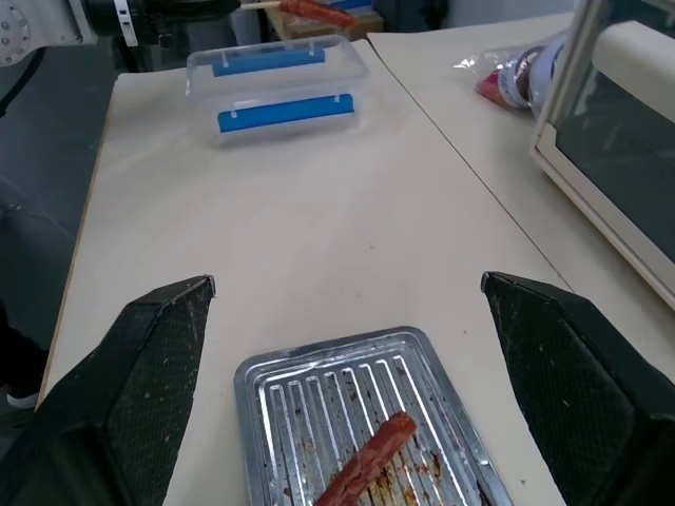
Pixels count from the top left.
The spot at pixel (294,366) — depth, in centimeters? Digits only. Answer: 27.8
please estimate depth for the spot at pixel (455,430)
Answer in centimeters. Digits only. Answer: 24.9
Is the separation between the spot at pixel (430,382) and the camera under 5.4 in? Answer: no
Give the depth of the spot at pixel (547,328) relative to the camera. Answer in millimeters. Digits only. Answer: 75
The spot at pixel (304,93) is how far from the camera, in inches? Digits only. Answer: 17.2
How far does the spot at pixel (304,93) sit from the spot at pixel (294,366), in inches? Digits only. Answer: 11.5
